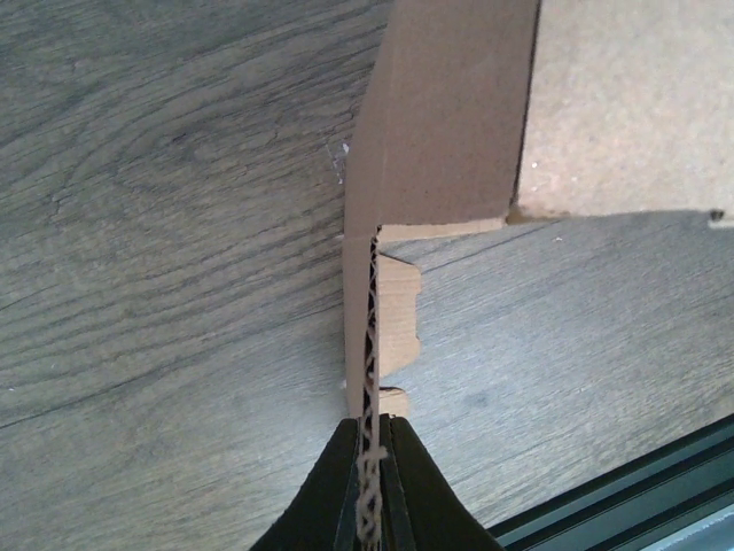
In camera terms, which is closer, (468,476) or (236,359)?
(236,359)

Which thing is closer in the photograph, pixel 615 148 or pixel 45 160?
pixel 615 148

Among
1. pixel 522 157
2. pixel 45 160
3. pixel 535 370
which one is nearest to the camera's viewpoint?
pixel 522 157

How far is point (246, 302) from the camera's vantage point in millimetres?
262

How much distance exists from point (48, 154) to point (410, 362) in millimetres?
234

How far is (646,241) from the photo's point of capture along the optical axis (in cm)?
29.6

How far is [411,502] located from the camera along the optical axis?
0.06 meters

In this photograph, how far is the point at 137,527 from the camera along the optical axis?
0.27 meters

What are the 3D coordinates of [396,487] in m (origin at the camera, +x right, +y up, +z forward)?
(0.004, -0.030, 0.064)

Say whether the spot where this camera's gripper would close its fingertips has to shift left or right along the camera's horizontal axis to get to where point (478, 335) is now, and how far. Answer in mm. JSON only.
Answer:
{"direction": "right", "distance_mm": 67}

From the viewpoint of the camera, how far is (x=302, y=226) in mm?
263

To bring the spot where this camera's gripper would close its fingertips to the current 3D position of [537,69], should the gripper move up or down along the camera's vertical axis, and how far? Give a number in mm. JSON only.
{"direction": "up", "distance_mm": 55}

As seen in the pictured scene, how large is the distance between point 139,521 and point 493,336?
0.24 metres

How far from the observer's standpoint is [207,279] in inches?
10.15

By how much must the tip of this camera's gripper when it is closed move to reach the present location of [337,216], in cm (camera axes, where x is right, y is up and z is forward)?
(-2.1, 7.2, 16.9)

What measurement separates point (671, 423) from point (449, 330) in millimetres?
180

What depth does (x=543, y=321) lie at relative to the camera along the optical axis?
29.1cm

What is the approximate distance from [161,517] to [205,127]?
0.23 meters

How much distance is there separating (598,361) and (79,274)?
32.4 centimetres

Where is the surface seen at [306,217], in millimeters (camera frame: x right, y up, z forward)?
(-38, 36, 263)

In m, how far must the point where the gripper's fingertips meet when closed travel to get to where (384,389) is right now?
0.19

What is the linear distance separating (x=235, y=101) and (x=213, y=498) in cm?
23.4

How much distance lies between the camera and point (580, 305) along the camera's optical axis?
0.29 meters

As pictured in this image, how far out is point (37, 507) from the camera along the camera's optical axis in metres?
0.26

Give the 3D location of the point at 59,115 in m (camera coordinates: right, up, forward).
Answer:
(-0.168, 0.088, 0.238)

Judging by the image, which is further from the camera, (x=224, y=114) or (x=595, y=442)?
(x=595, y=442)

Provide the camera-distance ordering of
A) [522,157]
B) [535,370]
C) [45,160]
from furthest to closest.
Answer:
[535,370] → [45,160] → [522,157]
